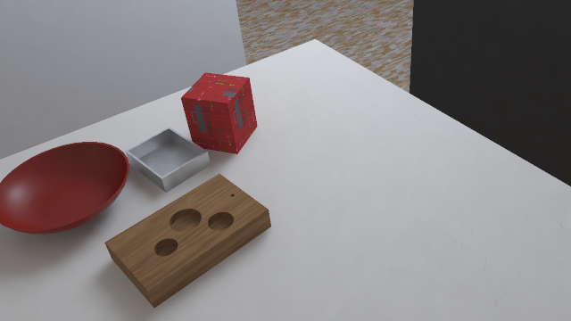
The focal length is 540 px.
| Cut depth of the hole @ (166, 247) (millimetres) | 12 |
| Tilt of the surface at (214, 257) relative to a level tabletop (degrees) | 90 |
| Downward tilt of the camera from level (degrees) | 38 |
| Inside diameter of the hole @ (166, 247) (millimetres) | 25 |
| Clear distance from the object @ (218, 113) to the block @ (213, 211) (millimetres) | 71 |
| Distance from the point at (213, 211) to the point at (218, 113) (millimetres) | 148 |
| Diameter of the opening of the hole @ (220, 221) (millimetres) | 29 |
